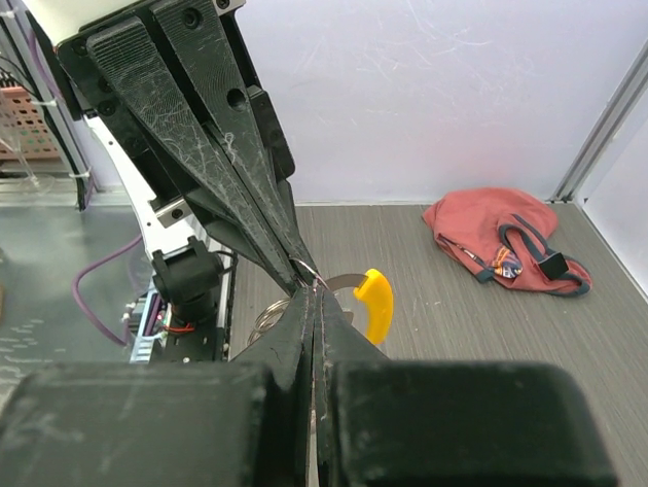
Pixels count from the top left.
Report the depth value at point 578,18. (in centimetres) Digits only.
65
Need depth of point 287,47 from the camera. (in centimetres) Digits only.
65
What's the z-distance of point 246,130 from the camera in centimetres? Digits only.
17
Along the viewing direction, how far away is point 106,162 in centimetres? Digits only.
77
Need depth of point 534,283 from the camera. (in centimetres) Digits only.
67
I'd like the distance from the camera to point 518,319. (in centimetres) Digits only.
65
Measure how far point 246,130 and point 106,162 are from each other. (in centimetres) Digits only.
72
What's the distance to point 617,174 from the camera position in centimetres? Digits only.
77
